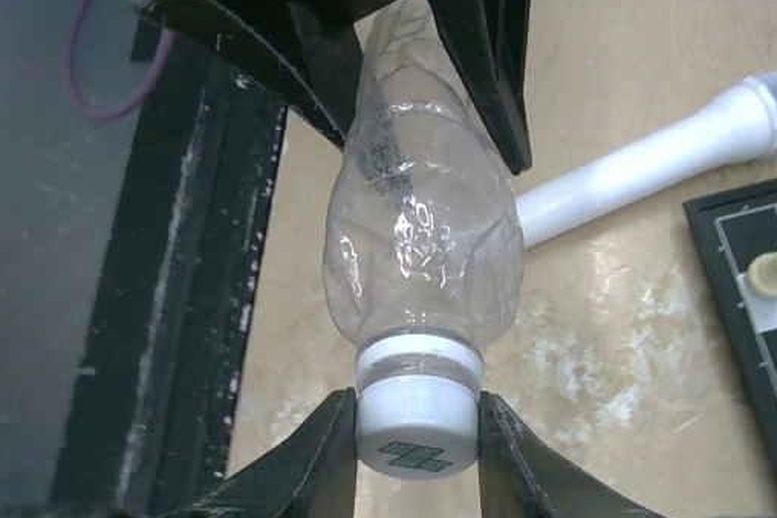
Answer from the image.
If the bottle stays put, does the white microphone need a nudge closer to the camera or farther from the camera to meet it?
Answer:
Closer.
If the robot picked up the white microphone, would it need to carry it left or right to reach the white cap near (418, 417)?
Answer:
Left.
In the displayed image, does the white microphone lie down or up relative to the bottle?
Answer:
Up.
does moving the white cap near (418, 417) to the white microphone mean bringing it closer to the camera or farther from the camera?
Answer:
Farther.
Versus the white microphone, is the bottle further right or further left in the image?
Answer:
Left.
